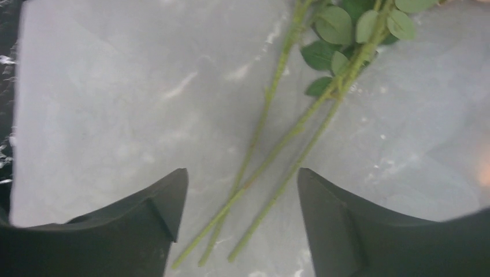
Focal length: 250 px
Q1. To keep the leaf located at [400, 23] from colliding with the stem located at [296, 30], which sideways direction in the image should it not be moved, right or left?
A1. left

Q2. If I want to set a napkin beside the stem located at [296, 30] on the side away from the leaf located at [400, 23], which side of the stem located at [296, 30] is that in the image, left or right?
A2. left

